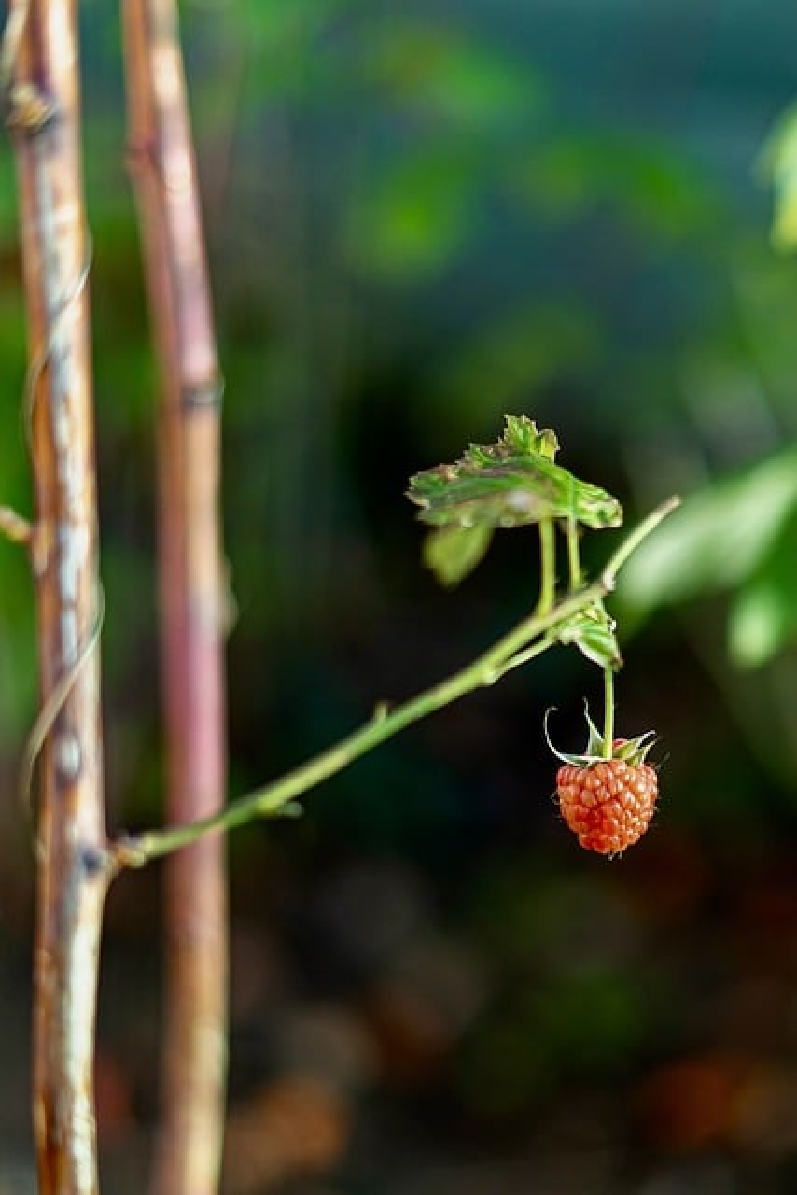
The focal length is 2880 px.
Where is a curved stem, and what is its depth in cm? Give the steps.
Position in the image: (385, 717)
Edges: (116, 863), (676, 505)
Size in pixels = √((676 - 116)² + (863 - 505)²) = 665 px
Real size ≈ 10.6 cm
Depth = focal length × real size / size in pixels = 2880 × 10.6 / 665 = 45.9 cm
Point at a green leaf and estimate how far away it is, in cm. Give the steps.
Position in the image: (510, 486)
Edges: (409, 484), (618, 503)
Size in pixels = √((618 - 409)² + (503 - 484)²) = 210 px
Real size ≈ 3.4 cm
Depth = focal length × real size / size in pixels = 2880 × 3.4 / 210 = 46.6 cm
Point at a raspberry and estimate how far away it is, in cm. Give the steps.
Position in the image: (607, 801)
Edges: (559, 801), (656, 798)
Size in pixels = √((656 - 559)² + (801 - 798)²) = 97 px
Real size ≈ 1.6 cm
Depth = focal length × real size / size in pixels = 2880 × 1.6 / 97 = 47.5 cm
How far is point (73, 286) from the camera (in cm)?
53.1
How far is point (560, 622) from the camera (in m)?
0.457
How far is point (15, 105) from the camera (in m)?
0.532
